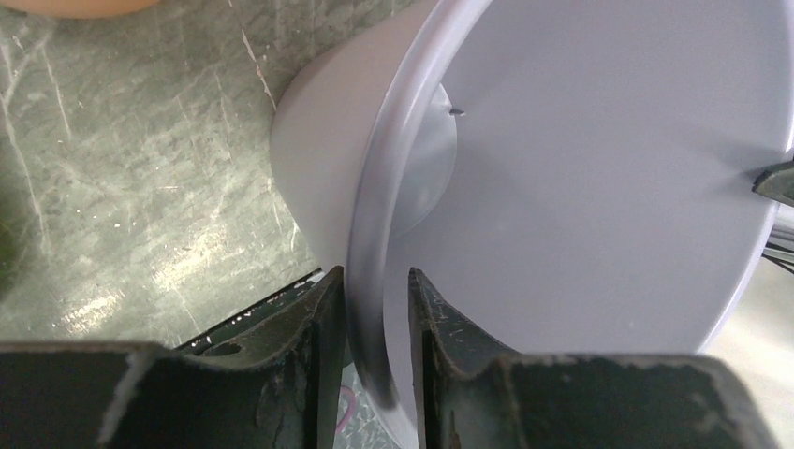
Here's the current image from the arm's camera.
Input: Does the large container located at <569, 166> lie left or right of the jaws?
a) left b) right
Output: b) right
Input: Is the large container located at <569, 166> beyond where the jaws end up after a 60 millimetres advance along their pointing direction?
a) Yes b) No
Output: a) Yes
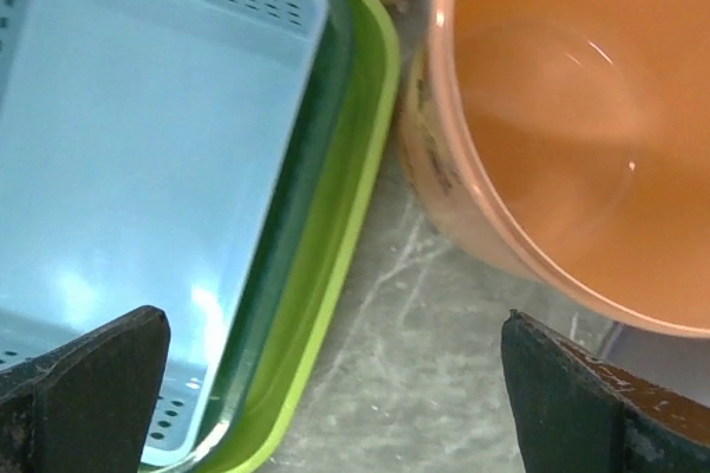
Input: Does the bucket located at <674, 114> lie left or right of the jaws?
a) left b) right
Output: b) right
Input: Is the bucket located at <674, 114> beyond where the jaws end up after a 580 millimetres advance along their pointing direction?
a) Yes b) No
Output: b) No
